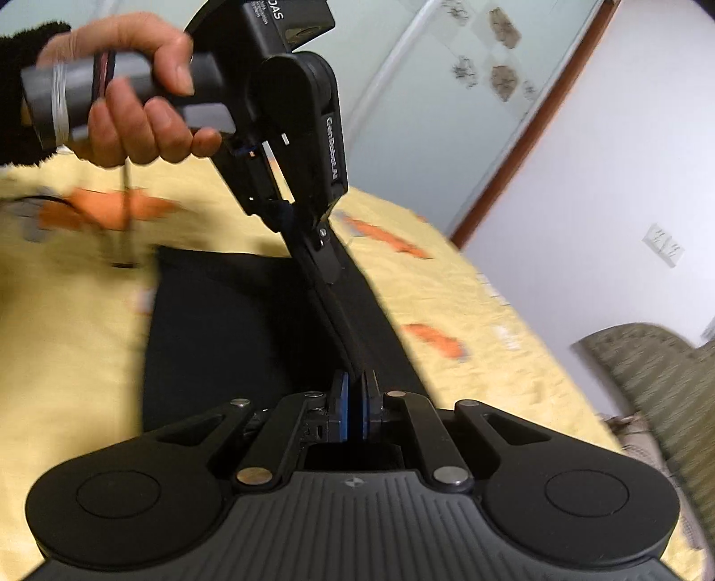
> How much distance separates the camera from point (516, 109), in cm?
113.7 cm
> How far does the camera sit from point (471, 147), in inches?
46.9 in
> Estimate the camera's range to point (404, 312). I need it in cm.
40.2 cm
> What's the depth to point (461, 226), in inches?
58.8 in
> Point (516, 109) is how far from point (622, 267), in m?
0.781 m
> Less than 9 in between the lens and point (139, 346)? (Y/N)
Y
